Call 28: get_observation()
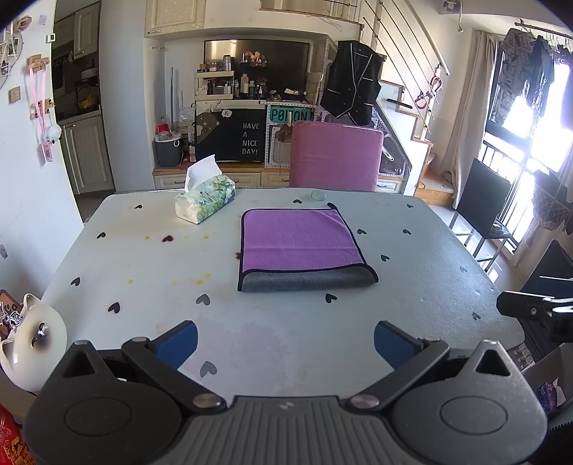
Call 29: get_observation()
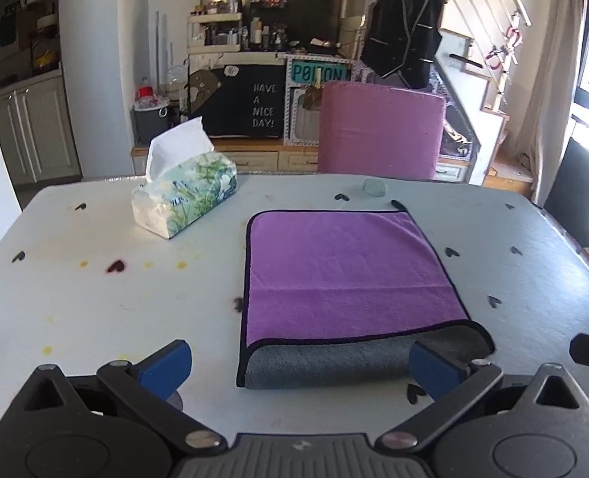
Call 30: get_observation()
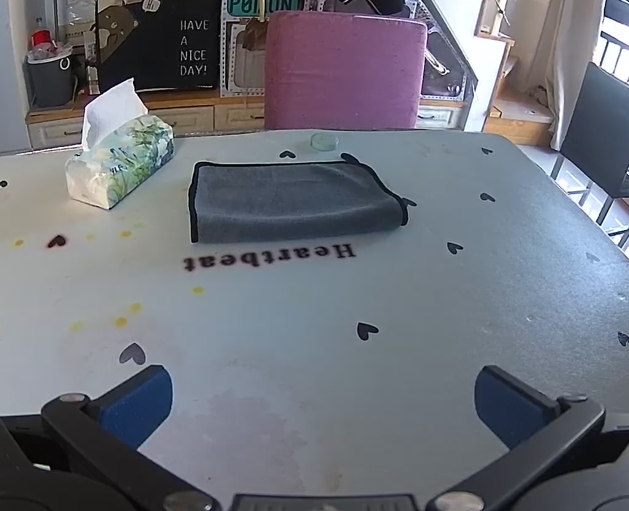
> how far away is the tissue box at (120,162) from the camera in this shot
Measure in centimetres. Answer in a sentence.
Along the camera's viewing axis, the tissue box at (120,162) is 61.2 centimeters out.
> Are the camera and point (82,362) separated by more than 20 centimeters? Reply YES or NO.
YES
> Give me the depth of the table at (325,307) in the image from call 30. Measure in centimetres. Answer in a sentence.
The camera's distance to the table at (325,307) in the image from call 30 comes out to 52.9 centimeters.
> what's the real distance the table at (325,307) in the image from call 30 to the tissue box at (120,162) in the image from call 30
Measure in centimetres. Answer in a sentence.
From the table at (325,307) in the image from call 30 to the tissue box at (120,162) in the image from call 30 it is 36.1 centimeters.
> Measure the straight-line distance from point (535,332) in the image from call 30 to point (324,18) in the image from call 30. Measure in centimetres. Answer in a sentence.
The segment joining point (535,332) in the image from call 30 and point (324,18) in the image from call 30 has a length of 173.6 centimeters.
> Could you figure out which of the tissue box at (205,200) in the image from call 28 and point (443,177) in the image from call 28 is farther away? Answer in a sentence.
Measured from the camera, the farther of the tissue box at (205,200) in the image from call 28 and point (443,177) in the image from call 28 is point (443,177) in the image from call 28.
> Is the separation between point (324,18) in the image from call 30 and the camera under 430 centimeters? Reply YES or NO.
YES
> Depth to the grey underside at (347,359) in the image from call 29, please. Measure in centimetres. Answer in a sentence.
Looking through the camera, the grey underside at (347,359) in the image from call 29 is about 32.8 centimeters away.
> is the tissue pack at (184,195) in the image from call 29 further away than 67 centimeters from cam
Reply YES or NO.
NO
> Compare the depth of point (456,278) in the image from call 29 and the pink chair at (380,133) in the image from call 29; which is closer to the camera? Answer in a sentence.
Weighing point (456,278) in the image from call 29 against the pink chair at (380,133) in the image from call 29 for camera distance, the nearer is point (456,278) in the image from call 29.
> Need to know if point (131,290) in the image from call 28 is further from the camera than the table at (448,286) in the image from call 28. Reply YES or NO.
NO
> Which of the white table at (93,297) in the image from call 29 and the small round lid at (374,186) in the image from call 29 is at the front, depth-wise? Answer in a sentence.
The nearer to the camera, of the white table at (93,297) in the image from call 29 and the small round lid at (374,186) in the image from call 29, is the white table.
